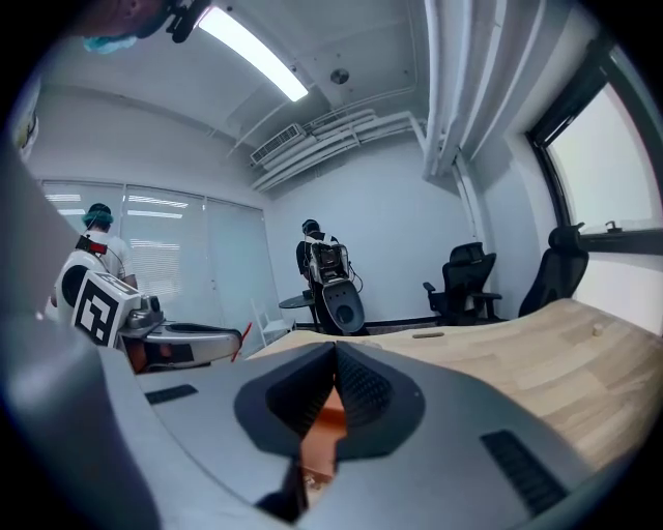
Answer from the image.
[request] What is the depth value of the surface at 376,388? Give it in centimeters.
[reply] I'd estimate 7.0 centimeters.
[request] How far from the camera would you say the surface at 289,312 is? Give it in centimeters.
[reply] The depth is 264.0 centimeters.
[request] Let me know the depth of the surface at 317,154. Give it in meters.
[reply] About 2.015 meters from the camera.
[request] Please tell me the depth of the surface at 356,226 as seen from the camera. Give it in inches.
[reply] Close to 86.2 inches.
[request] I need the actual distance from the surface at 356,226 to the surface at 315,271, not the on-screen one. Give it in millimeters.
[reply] Roughly 1156 millimeters in a straight line.
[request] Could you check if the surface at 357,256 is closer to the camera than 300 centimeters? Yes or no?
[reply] Yes.
